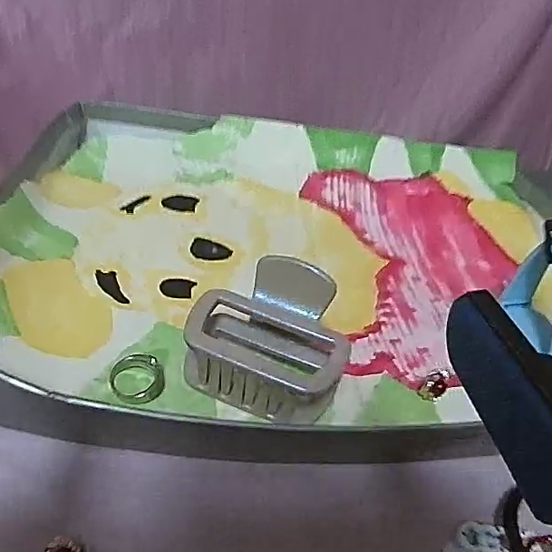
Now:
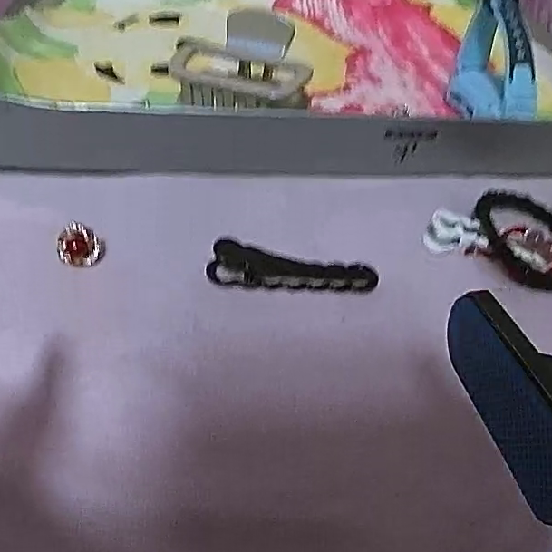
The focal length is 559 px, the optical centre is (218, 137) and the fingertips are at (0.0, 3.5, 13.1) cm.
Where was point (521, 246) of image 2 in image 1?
out of view
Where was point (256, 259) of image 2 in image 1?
out of view
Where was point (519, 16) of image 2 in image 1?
out of view
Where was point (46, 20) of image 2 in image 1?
[45, 193]
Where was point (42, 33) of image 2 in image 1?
[38, 216]
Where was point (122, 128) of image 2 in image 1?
[126, 423]
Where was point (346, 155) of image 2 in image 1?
[373, 458]
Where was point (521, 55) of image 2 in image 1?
out of view
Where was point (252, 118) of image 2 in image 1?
[279, 430]
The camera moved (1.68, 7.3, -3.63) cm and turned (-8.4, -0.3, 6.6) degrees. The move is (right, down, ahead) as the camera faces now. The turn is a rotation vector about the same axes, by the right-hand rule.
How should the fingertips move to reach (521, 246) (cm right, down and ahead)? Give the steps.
In image 1: out of view, so can't triangulate
Estimated depth: about 18.9 cm
Right of the camera: about 11.6 cm
Down from the camera: about 4.2 cm
From the fingertips = (right, down, depth) - fingertips = (11.6, 4.2, 18.9) - (0.0, 3.5, 13.1) = (11.6, 0.7, 5.8) cm
Between the fingers? no
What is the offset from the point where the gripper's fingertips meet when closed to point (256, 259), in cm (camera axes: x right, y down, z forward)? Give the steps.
In image 1: out of view, so can't triangulate
Estimated depth: about 17.9 cm
Right of the camera = (x - centre x) * depth / focal length = (256 - 218) * 17.9 / 559 = 1.2 cm
Down from the camera = (y - centre y) * depth / focal length = (259 - 137) * 17.9 / 559 = 3.9 cm
From the fingertips = (right, down, depth) - fingertips = (1.2, 3.9, 17.9) - (0.0, 3.5, 13.1) = (1.2, 0.4, 4.8) cm
Between the fingers? no
